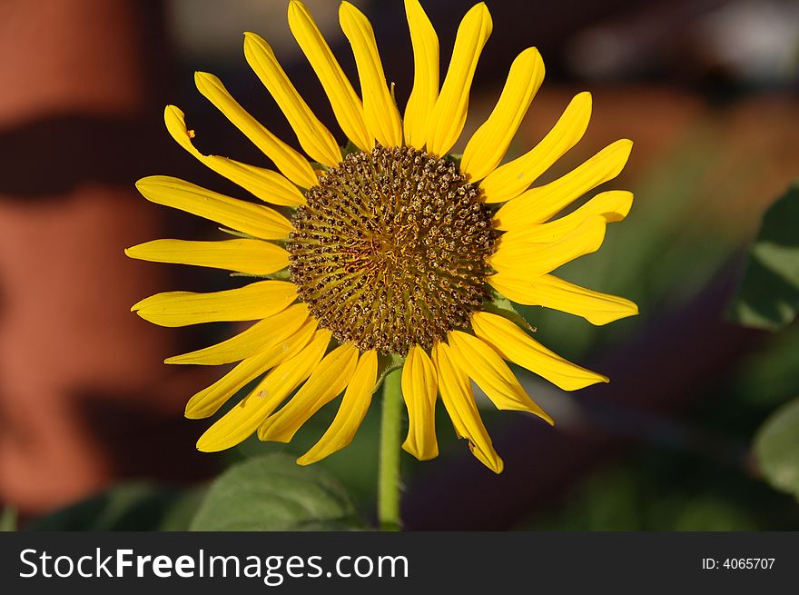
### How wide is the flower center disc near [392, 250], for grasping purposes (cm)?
5.1 cm

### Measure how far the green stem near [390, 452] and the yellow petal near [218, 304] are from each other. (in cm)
5.6 cm

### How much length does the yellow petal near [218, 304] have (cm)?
4.1 cm

